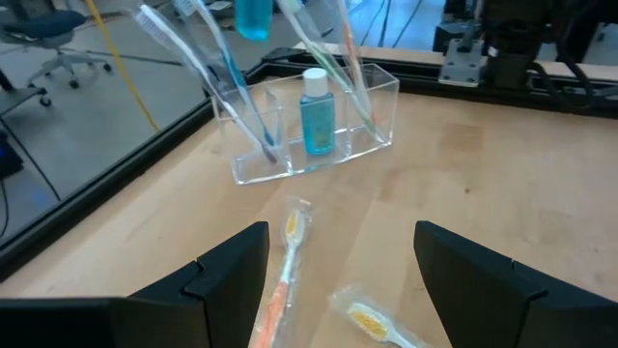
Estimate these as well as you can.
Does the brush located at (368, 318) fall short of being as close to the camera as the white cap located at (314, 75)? No
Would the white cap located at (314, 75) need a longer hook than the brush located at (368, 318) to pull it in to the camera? Yes
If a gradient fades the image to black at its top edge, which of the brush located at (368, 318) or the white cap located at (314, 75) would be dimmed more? The white cap
